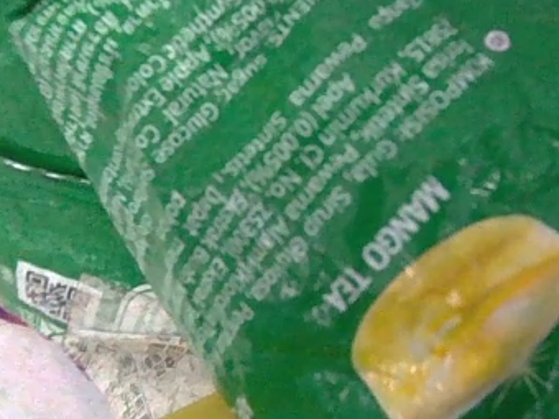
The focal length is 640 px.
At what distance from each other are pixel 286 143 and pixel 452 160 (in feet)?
0.05

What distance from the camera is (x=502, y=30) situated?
0.06 m

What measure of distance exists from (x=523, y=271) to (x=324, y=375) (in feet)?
0.06

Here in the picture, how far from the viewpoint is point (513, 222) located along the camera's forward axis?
5.1 cm

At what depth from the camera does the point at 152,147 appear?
66 millimetres

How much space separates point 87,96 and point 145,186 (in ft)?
0.04

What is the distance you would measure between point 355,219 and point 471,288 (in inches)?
0.45

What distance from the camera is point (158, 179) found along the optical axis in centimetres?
6.6

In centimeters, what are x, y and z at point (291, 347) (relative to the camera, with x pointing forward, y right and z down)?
(5.7, 0.1, 1.2)

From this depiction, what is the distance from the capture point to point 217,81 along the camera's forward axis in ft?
0.21

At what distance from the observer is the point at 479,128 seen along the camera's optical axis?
5.4 centimetres

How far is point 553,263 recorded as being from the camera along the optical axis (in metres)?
0.05

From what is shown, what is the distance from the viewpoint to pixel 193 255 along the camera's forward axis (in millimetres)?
64

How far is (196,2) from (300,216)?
0.084 feet

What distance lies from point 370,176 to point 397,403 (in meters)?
0.02

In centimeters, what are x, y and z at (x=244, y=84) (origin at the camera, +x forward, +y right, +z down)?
(6.3, -0.3, -1.2)

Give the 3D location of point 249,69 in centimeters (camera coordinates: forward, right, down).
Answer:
(6.3, -0.3, -1.4)

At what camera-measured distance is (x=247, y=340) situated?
60 millimetres
